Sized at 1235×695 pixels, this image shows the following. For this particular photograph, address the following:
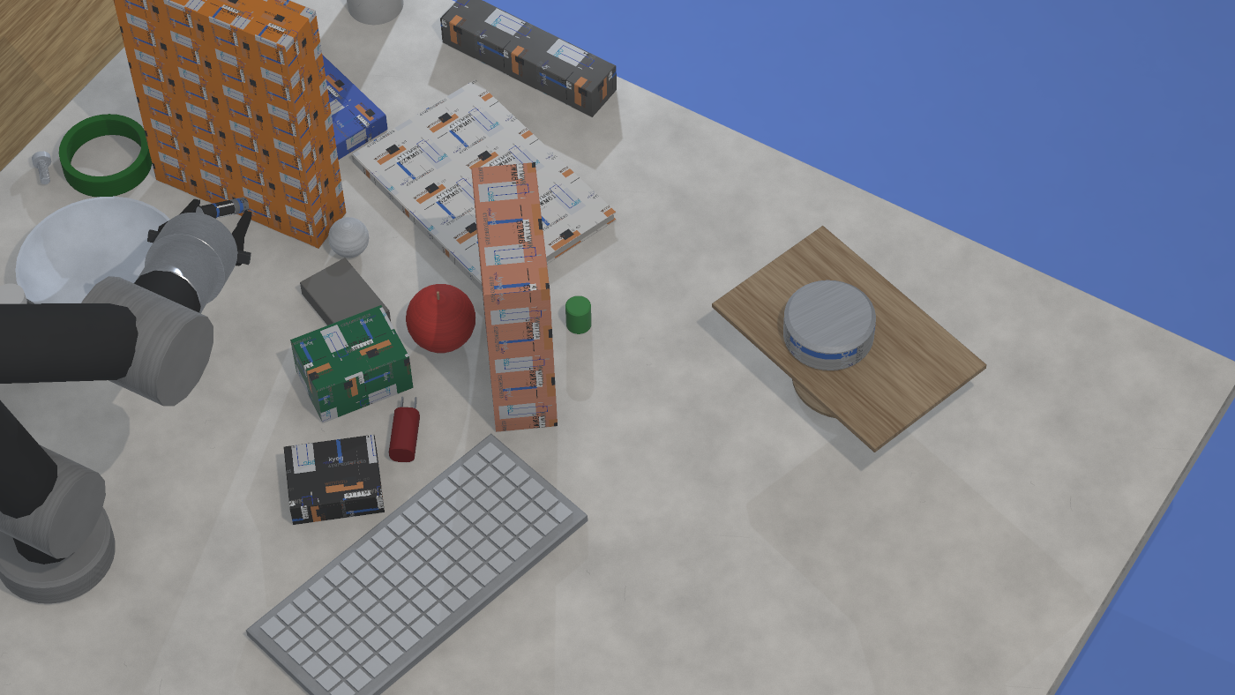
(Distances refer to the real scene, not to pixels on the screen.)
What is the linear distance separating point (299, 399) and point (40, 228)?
32.5 centimetres

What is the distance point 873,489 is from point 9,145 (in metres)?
1.244

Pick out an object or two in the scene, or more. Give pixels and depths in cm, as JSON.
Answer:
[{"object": "book", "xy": [442, 182], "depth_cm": 271.4}]

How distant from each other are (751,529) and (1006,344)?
328mm

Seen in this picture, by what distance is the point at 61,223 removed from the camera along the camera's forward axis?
8.765 ft

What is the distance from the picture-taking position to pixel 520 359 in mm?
2457

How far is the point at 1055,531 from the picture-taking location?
2.472 m

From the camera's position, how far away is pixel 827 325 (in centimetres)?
248.3

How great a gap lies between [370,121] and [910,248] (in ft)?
1.856

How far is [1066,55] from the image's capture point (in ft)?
12.065

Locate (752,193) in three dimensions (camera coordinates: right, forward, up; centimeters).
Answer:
(13.7, 271.6, 15.6)

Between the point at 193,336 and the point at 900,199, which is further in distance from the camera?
the point at 900,199

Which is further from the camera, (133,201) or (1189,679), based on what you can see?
(1189,679)

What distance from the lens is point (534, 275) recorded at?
238.5 cm

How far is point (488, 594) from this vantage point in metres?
2.425

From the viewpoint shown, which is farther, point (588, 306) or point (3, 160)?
point (3, 160)

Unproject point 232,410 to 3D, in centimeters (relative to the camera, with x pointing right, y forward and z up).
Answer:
(-36.8, 256.6, -6.0)

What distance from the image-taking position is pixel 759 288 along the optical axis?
2554 mm
